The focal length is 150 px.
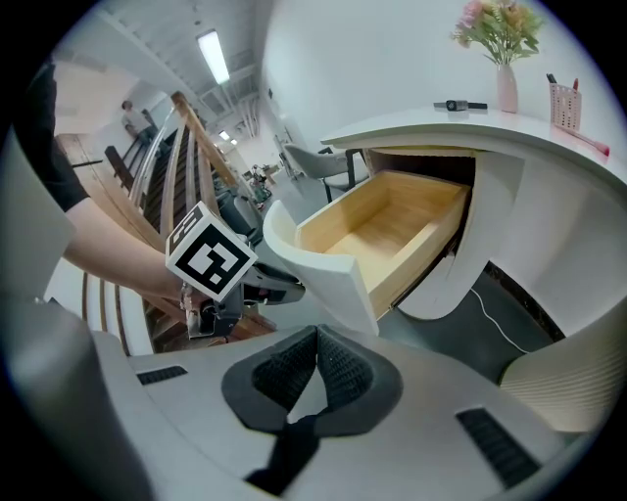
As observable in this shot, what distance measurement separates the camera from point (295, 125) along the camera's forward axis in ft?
6.73

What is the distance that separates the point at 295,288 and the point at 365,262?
0.561ft

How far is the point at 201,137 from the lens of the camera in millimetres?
1512

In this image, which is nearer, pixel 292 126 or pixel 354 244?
pixel 354 244

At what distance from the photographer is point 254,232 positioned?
185.0 centimetres

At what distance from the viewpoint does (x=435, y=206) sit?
0.27 metres

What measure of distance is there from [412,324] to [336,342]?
0.76 m

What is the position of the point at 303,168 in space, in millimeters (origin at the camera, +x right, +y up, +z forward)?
(-88, 556, 940)

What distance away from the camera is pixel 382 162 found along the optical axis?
13.63 inches

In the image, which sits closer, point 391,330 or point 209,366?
point 209,366

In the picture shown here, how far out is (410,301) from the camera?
20.94 inches

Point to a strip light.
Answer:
(213, 56)

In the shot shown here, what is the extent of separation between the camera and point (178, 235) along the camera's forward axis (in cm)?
11.5

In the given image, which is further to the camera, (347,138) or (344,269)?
(347,138)

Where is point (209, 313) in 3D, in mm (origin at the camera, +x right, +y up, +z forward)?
(-139, -83, 160)

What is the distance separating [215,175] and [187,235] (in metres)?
2.69

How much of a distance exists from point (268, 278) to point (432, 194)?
36.2 centimetres

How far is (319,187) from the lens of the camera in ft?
8.12
